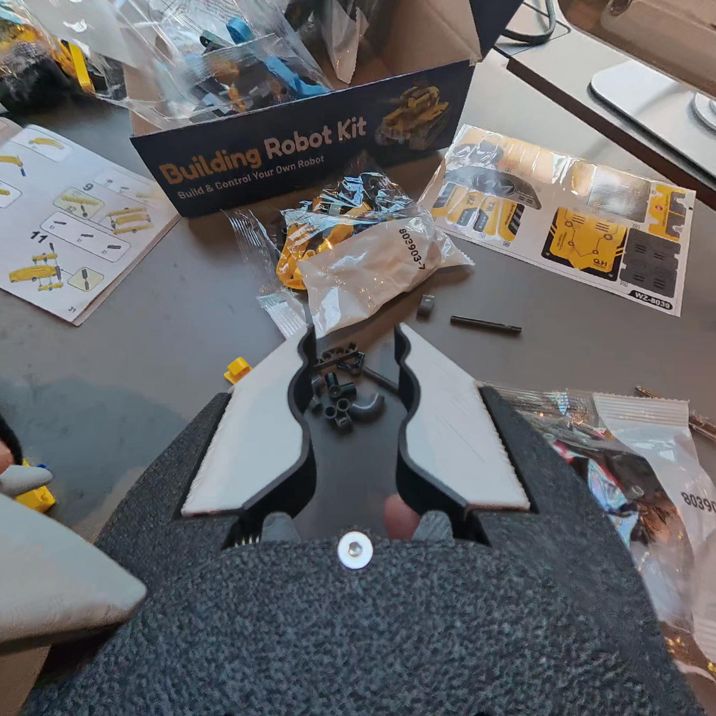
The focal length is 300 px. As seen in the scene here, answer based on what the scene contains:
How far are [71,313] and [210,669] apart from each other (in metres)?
0.239

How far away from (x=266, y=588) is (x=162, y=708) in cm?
1.5

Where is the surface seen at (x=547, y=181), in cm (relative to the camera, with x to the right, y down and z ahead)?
(15.4, -14.3, 24.4)

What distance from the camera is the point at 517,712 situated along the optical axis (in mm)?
37

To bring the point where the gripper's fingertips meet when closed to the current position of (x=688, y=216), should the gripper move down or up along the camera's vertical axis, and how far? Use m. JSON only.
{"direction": "up", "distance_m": 0.094}

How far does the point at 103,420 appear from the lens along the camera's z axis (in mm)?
171

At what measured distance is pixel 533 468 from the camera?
7.1cm

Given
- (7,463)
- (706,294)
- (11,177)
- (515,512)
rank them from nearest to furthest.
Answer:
1. (515,512)
2. (7,463)
3. (706,294)
4. (11,177)

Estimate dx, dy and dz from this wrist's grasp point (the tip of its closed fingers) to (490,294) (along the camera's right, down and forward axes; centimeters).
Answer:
(9.0, -2.9, 5.1)

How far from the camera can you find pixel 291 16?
280mm

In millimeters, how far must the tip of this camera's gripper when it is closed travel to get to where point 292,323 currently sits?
46

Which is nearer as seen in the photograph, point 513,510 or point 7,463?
point 513,510

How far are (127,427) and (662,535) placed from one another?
257mm

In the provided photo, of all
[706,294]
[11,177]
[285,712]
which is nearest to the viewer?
[285,712]

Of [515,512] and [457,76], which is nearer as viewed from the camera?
[515,512]

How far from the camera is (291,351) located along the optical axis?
0.371ft

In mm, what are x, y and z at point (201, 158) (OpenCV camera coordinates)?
(-102, -129, 195)

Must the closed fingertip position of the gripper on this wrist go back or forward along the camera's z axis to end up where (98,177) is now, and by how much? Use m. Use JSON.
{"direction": "forward", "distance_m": 0.088}

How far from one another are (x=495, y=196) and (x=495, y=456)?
236mm

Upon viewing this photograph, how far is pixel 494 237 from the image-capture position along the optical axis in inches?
8.74

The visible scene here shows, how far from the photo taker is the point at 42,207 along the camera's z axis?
8.91 inches

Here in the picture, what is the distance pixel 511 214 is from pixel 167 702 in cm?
28.3

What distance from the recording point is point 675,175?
24.7 centimetres

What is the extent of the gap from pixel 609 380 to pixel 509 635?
0.621ft

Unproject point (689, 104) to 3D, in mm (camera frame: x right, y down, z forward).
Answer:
(301, -230, 273)

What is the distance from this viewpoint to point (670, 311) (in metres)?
0.197

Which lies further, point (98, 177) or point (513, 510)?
point (98, 177)
